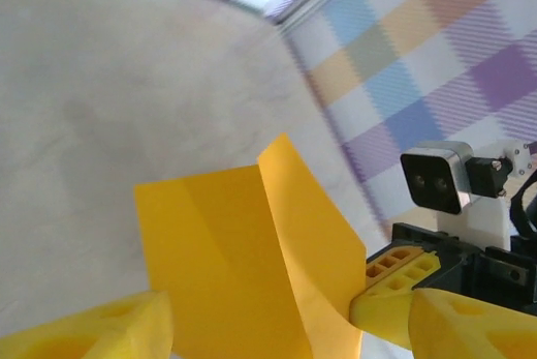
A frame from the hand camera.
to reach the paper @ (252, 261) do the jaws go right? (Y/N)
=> N
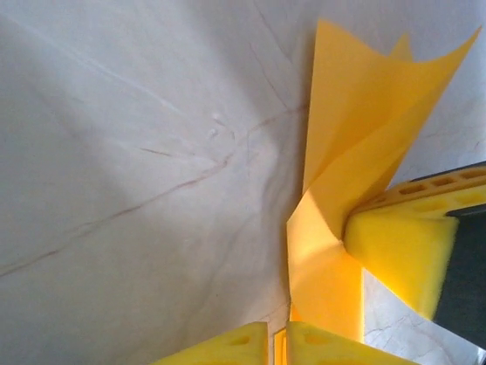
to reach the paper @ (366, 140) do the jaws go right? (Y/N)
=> Y
